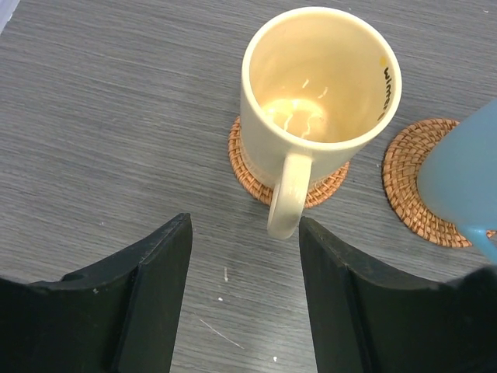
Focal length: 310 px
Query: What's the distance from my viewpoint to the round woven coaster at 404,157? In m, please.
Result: 0.245 m.
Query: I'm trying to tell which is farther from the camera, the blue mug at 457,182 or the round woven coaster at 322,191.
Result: The round woven coaster.
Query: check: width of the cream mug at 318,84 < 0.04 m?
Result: Nope.
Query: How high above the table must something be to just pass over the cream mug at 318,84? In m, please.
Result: 0.103 m.
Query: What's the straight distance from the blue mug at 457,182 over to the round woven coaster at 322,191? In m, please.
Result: 0.087 m.
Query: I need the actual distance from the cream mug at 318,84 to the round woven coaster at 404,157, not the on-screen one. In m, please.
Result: 0.100 m.
